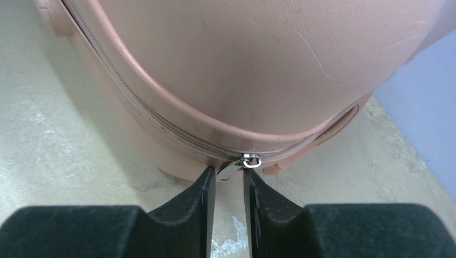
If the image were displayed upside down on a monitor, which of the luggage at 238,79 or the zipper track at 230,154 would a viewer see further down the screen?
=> The luggage.
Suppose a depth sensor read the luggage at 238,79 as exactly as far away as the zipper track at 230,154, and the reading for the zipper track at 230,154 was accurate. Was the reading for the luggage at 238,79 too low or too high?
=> Too high.
